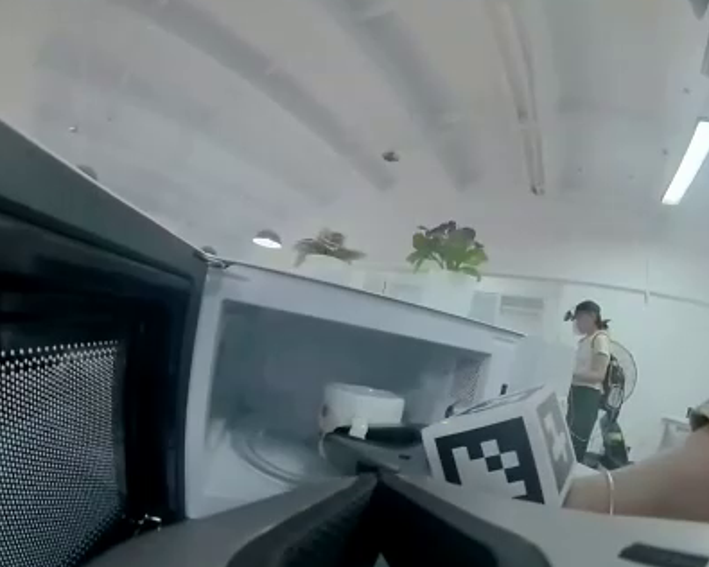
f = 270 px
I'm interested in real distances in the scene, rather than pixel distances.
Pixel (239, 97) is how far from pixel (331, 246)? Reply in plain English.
My estimate is 3.84 m.
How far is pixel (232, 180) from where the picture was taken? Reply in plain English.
About 4.67 m from the camera.
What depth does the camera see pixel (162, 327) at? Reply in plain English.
About 0.15 m from the camera.
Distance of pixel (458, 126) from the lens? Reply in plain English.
Around 2.91 m.
